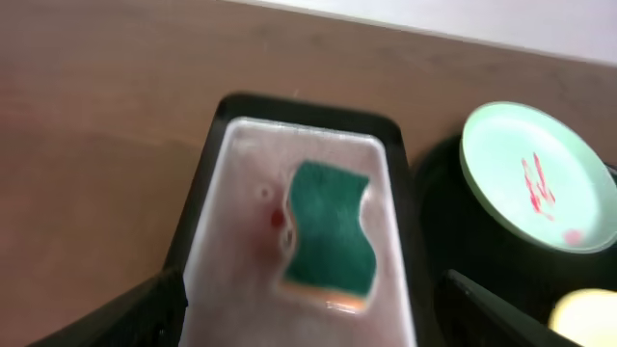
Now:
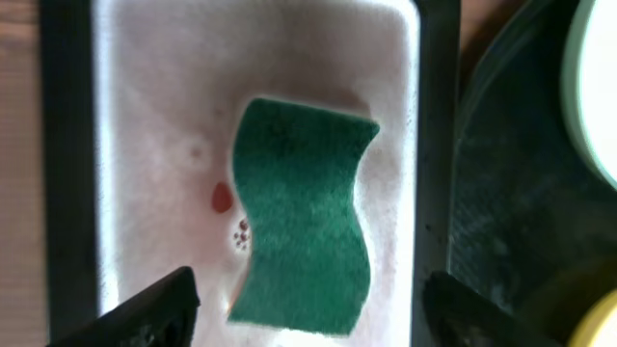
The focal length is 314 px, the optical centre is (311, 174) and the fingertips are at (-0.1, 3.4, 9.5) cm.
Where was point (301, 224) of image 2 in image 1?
[331, 221]
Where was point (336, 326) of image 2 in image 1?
[357, 287]
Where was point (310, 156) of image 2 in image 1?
[335, 187]
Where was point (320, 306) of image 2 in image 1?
[345, 274]
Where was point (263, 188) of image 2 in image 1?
[308, 201]
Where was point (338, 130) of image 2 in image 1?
[349, 180]
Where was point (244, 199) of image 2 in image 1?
[296, 207]
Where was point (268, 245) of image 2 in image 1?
[310, 233]
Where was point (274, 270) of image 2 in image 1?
[313, 249]
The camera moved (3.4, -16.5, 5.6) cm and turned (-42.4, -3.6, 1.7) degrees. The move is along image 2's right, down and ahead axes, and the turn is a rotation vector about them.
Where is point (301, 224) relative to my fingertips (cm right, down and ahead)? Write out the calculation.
Same point in image 1: (331, 221)
Lens distortion: small
Without the rotation = (331, 221) rotated by (42.4, 3.6, -1.7) degrees = (355, -39)
Shift in y = -39 - 224 = -263 px
Pixels from centre = -39 - 174 = -213 px
Depth = (focal length * move down - pixels from centre * move ahead) / shift = (314 * (-16.5) - (-213) * 5.6) / (-263) = (-5181 - (-1192.8)) / (-263) = -3988.2 / (-263) = 15.2 cm
Right of the camera = (x - centre x) * depth / focal length = (301 - 311) * 15.2 / 314 = -0.5 cm
Down from the camera = (y - centre y) * depth / focal length = (224 - 174) * 15.2 / 314 = 2.4 cm
From the fingertips = (right, down, depth) - fingertips = (-0.5, 2.4, 15.2) - (-0.1, 3.4, 9.5) = (-0.4, -1.0, 5.7) cm
Between the fingers? no
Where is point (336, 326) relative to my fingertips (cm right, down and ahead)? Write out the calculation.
Same point in image 1: (357, 287)
Lens distortion: small
Without the rotation = (357, 287) rotated by (42.4, 3.6, -1.7) degrees = (379, 41)
Shift in y = 41 - 326 = -285 px
Pixels from centre = 41 - 174 = -133 px
Depth = (focal length * move down - pixels from centre * move ahead) / shift = (314 * (-16.5) - (-133) * 5.6) / (-285) = (-5181 - (-744.8)) / (-285) = -4436.2 / (-285) = 15.6 cm
Right of the camera = (x - centre x) * depth / focal length = (336 - 311) * 15.6 / 314 = 1.2 cm
Down from the camera = (y - centre y) * depth / focal length = (326 - 174) * 15.6 / 314 = 7.6 cm
From the fingertips = (right, down, depth) - fingertips = (1.2, 7.6, 15.6) - (-0.1, 3.4, 9.5) = (1.3, 4.2, 6.1) cm
Between the fingers? no
